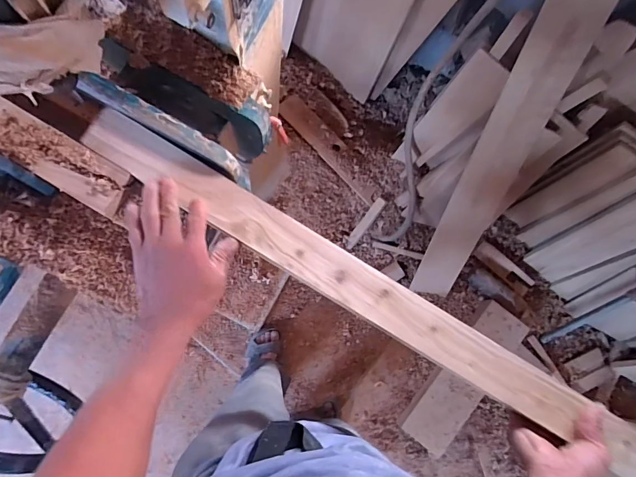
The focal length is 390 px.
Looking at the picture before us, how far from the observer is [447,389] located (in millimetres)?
1246

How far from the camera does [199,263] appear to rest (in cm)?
42.6

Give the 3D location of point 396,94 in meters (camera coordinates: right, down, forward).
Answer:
(0.282, -0.517, 1.480)

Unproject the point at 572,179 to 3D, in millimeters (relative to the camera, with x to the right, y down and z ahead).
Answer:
(695, -157, 1115)

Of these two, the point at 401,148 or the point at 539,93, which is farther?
the point at 401,148

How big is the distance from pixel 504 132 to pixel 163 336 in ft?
2.926

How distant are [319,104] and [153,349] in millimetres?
1186

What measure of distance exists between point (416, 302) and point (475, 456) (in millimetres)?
1057

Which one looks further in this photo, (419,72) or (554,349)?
(419,72)

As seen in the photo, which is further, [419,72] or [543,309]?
[419,72]

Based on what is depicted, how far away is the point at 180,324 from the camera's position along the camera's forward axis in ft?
1.298

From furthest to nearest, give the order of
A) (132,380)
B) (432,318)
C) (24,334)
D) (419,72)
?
(419,72)
(24,334)
(432,318)
(132,380)

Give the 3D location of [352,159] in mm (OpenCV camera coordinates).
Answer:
(115, -265, 1365)

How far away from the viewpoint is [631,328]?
3.851 feet

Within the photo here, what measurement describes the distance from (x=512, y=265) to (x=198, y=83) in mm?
1140

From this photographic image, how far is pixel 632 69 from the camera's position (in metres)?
0.922

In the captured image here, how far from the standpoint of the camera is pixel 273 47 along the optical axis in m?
0.731

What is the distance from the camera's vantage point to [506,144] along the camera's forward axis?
38.39 inches

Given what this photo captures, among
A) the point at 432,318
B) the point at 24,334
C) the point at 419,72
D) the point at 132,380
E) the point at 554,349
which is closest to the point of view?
the point at 132,380

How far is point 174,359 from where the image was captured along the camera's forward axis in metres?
0.385

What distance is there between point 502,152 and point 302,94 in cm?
71.3

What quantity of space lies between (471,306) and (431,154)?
50.8 cm

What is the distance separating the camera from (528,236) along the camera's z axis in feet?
4.328
